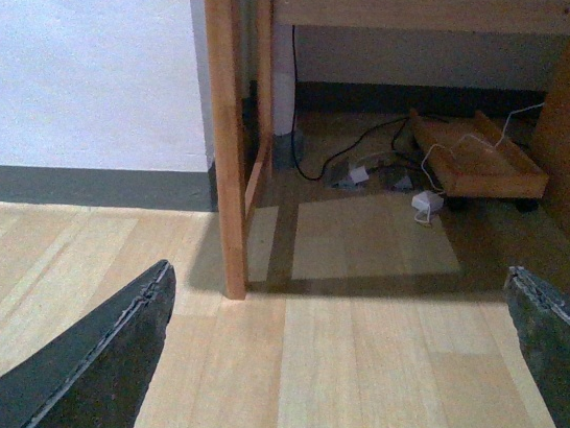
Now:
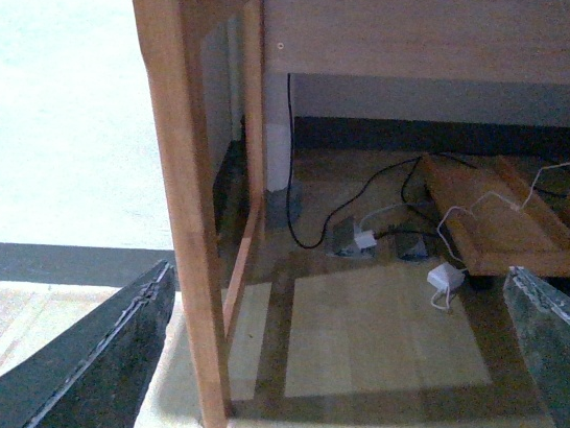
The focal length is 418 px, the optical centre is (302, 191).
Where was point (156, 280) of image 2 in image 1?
on the gripper
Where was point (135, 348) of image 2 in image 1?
on the gripper
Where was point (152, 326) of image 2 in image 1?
on the gripper
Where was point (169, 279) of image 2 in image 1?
on the gripper
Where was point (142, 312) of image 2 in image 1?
on the gripper
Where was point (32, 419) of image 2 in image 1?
on the gripper
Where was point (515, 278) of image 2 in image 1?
on the gripper
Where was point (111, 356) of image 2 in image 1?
on the gripper
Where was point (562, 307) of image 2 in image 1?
on the gripper
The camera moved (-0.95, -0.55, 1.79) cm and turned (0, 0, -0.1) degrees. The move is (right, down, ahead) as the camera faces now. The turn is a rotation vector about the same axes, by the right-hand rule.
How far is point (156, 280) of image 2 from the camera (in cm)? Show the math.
Match in image 1: it moves with the camera, so can't triangulate
Depth ~ 9.0 cm
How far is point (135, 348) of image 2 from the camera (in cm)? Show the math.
Match in image 1: it moves with the camera, so can't triangulate
Depth ~ 8.2 cm
